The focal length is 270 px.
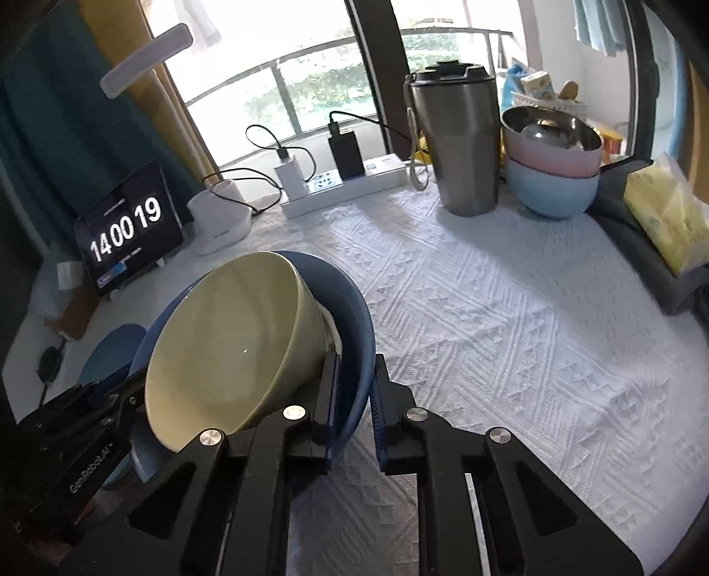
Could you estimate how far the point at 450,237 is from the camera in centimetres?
26.4

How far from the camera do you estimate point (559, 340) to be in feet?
0.51

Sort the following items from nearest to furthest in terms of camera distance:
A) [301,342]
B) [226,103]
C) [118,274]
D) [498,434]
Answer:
[498,434] → [301,342] → [118,274] → [226,103]

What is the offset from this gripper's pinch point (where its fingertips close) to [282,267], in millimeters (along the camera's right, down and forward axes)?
(-39, -48, 19)

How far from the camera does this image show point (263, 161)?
173.9cm

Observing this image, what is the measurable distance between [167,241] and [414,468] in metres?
0.48

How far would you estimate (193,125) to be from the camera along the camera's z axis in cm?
34.4

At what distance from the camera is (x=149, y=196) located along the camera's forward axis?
363mm

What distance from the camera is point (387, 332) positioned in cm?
20.9

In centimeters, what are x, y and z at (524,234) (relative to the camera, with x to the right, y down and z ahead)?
(17.8, -5.6, 23.6)

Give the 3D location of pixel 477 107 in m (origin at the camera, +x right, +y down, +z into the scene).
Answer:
(0.114, -0.163, 0.186)

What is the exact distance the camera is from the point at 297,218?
1.210 feet

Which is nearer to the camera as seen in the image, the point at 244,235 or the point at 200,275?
the point at 200,275

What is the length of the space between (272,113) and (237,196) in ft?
5.35

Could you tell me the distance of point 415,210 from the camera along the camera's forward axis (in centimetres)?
31.2

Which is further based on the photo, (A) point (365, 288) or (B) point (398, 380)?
(A) point (365, 288)

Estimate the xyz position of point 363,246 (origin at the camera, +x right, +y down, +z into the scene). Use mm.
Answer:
(13, -45, 289)

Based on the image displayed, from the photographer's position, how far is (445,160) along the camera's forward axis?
24.4 cm

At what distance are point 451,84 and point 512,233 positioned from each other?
0.518ft

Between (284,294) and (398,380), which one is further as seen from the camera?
(398,380)

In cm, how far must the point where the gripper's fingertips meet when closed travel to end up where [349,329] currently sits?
2.0

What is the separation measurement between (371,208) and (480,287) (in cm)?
18.3

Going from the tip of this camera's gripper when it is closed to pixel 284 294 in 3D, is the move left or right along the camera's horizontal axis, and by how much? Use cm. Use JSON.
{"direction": "left", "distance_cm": 4.0}

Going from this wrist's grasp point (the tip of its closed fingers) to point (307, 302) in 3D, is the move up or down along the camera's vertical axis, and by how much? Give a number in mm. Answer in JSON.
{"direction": "up", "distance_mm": 31}

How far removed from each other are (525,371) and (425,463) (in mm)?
136

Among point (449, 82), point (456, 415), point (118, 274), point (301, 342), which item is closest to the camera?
point (301, 342)

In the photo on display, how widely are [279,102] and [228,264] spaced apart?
1875 mm
